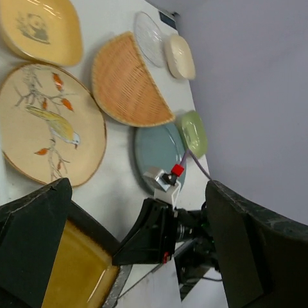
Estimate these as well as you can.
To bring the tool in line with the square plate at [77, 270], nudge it left.
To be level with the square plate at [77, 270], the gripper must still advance 2.3 centimeters.
